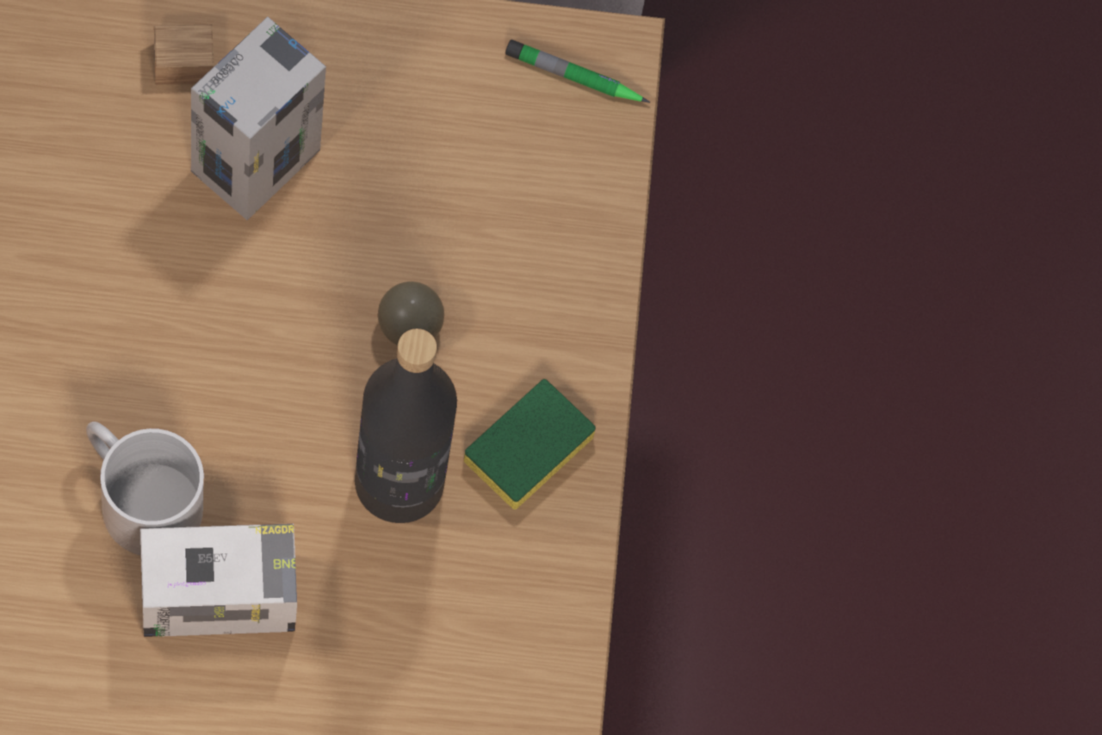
### Taking 900 centimetres as the threshold, is the box near (x=256, y=118) beyond it from the camera? Return a boolean.
false

### Taking 500 centimetres as the threshold, is the ball near (x=410, y=311) beyond it from the camera? Return a boolean.
false

### Taking 200 centimetres as the threshold, is the block near (x=182, y=53) beyond it from the camera? Return a boolean.
true

### Taking 500 centimetres as the threshold, is pixel (x=379, y=355) beyond it from the camera? Return a boolean.
false

### Taking 200 centimetres as the threshold, is pixel (x=615, y=431) beyond it from the camera? Return a boolean.
true

### Taking 900 centimetres as the threshold, is pixel (x=228, y=201) beyond it from the camera? Return a boolean.
false

### depth from camera for pixel (x=443, y=268)
Roughly is fine. Write numbers in words.
three hundred seventy-eight centimetres

